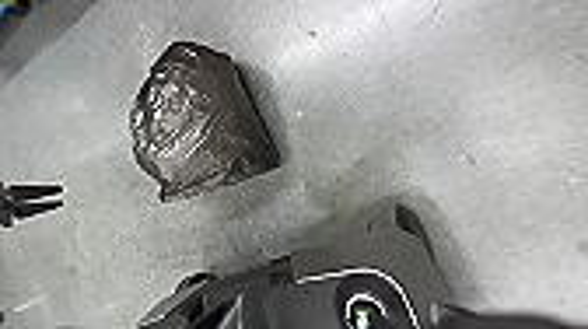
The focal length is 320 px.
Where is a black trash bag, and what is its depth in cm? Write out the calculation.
Position in the image: (204, 148)
Endpoints: (159, 62), (220, 184)
Span in pixels = sqrt((220 - 159)^2 + (184 - 62)^2) = 136 px
True span ≈ 27.8 cm
Distance from the camera = focal length * true span / span in pixels = 320 * 27.8 / 136 = 65.4 cm
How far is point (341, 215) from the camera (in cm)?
72.0
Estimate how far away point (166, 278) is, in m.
1.03
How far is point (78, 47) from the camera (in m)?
1.08
